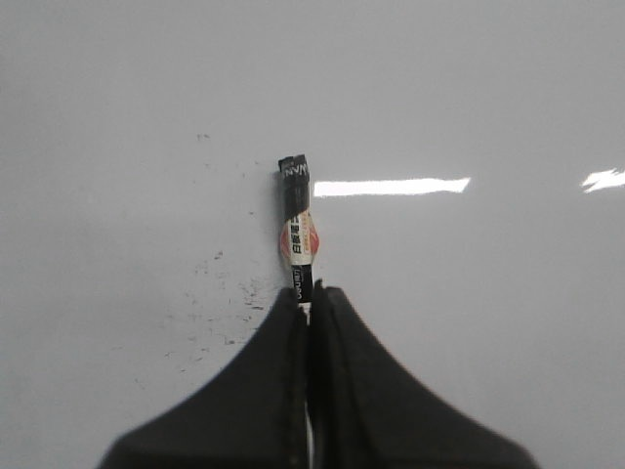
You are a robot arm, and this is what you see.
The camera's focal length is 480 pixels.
1. Find the distance between the point at (302, 271) and the point at (562, 113). Answer in cm. Round it.
Roughly 24 centimeters.
2. Locate a black marker and estimate the distance from the camera (cm). Not visible? Then just say "absent".
(296, 238), 33 centimeters
3. What's the distance to the point at (591, 101) from the camera position? Answer in cm. Round it.
Roughly 38 centimeters.
